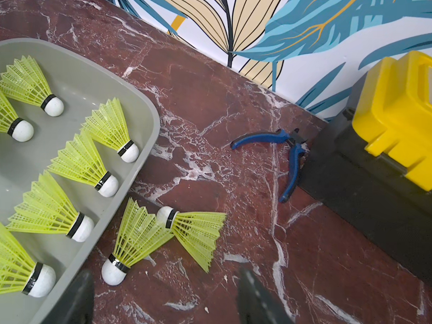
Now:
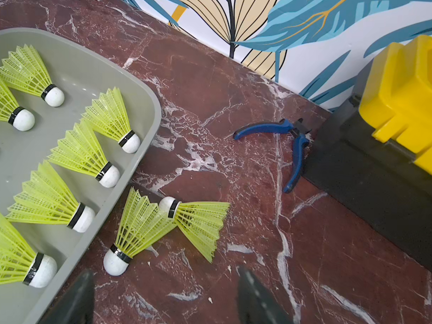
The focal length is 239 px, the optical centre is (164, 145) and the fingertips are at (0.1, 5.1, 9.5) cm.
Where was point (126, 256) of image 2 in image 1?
[124, 266]
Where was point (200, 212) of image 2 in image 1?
[197, 222]
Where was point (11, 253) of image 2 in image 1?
[10, 263]
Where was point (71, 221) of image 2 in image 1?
[70, 231]
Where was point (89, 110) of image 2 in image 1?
[89, 120]
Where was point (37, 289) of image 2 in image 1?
[36, 298]
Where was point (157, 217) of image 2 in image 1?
[155, 227]
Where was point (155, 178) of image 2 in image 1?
[153, 188]
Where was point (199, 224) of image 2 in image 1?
[196, 234]
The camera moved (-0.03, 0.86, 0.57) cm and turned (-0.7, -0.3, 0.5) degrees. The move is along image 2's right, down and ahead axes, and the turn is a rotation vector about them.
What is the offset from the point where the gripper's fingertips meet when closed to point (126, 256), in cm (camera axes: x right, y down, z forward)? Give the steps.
Same point in image 1: (124, 266)
Lens distortion: small
Without the rotation = (124, 266) rotated by (0.7, 0.3, -0.5) degrees = (127, 263)
Shift in y = 263 - 256 = 7 px, too small to triangulate
Depth by eye: about 24.0 cm
Right of the camera: about -3.8 cm
Down from the camera: about 10.4 cm
From the fingertips = (right, down, depth) - fingertips = (-3.8, 10.4, 24.0) - (0.1, 5.1, 9.5) = (-3.9, 5.3, 14.5) cm
Is that point where the fingertips would close? no
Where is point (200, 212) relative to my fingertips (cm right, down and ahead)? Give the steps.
Same point in image 1: (197, 222)
Lens distortion: small
Without the rotation = (197, 222) rotated by (0.7, 0.3, -0.5) degrees = (199, 219)
Shift in y = 219 - 212 = 7 px, too small to triangulate
Depth by eye: about 26.1 cm
Right of the camera: about 3.9 cm
Down from the camera: about 6.8 cm
From the fingertips = (right, down, depth) - fingertips = (3.9, 6.8, 26.1) - (0.1, 5.1, 9.5) = (3.8, 1.7, 16.6) cm
Is that point where the fingertips would close? no
